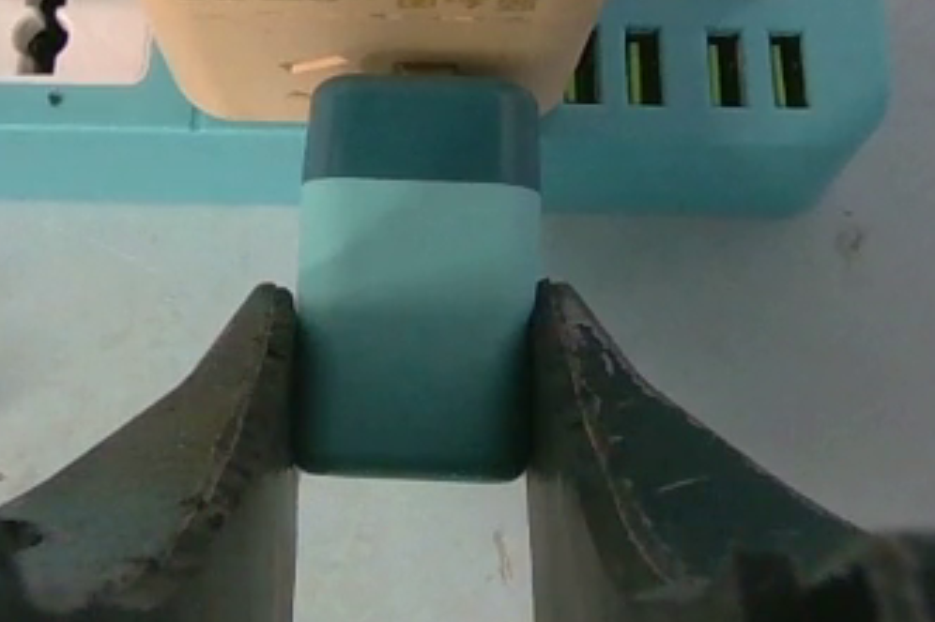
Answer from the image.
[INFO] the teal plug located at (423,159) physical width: 1.0 inches.
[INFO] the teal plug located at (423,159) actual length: 1.7 inches.
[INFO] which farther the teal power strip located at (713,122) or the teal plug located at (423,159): The teal power strip.
